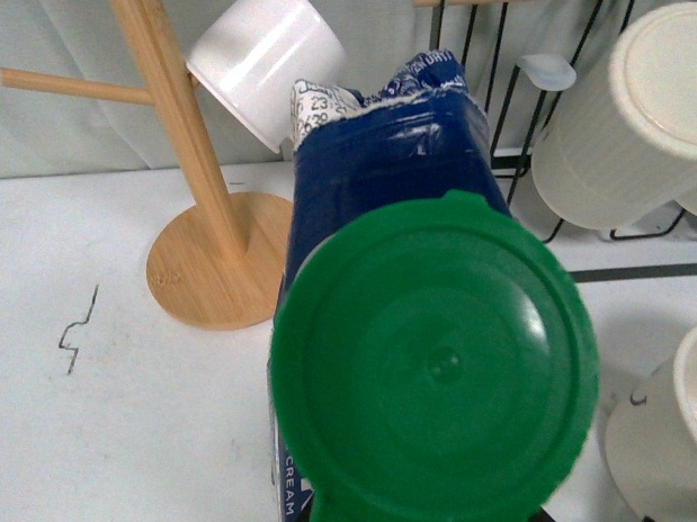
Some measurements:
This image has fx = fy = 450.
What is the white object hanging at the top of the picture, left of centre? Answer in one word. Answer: Mug
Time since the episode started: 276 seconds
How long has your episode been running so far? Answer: 276 seconds
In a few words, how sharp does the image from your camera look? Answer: Slightly soft and grainy
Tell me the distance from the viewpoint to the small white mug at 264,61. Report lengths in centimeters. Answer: 22.4 centimetres
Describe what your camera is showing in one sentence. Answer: A round green lid is close to the camera in front of a blue package, with a wooden stand, white cups and a black wire rack on a white surface behind it.
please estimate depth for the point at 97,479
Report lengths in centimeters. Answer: 24.6 centimetres
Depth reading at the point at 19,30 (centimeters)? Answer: 28.9 centimetres
